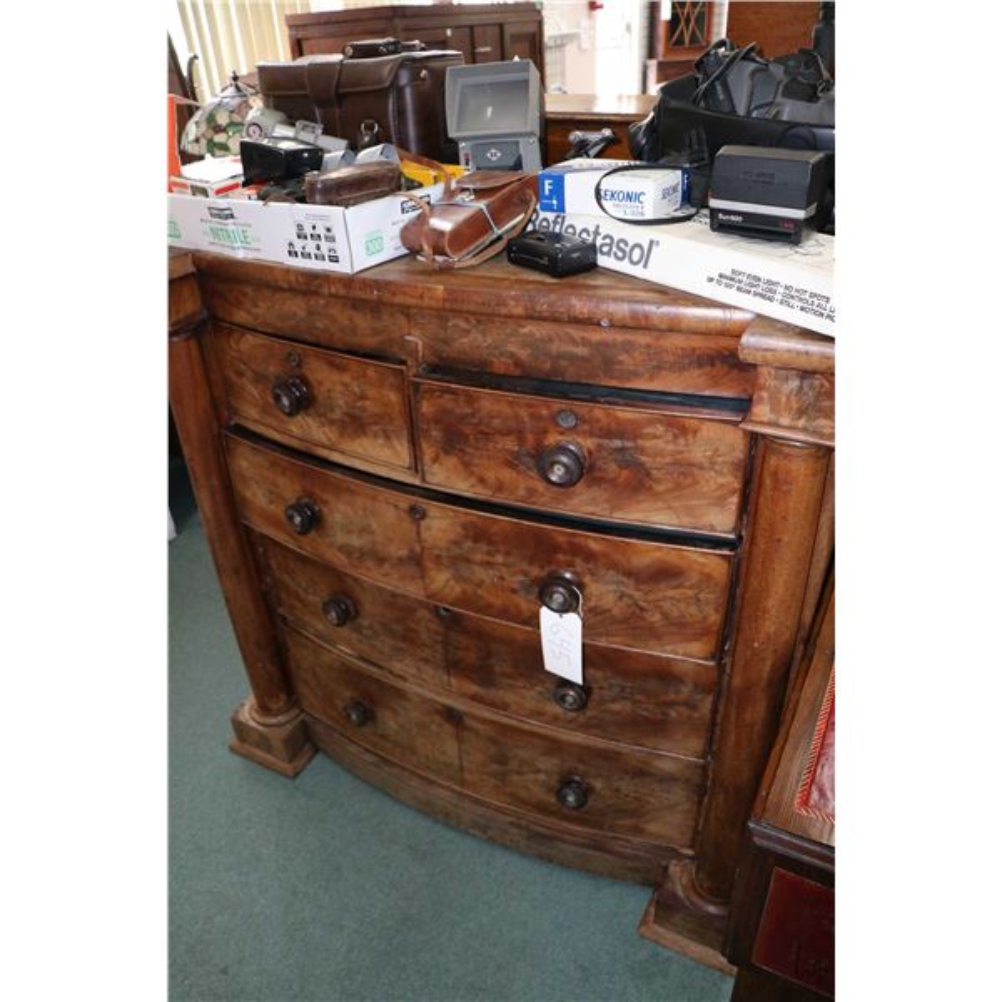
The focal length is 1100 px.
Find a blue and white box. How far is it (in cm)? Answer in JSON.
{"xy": [613, 191], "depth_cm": 142.4}
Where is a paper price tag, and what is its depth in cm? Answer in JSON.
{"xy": [561, 643], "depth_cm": 162.9}
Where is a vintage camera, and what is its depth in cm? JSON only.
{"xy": [553, 253], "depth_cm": 141.9}
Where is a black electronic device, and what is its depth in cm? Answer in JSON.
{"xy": [767, 191], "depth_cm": 129.8}
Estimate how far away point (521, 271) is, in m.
1.449
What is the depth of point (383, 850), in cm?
211.4
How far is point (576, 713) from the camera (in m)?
1.734
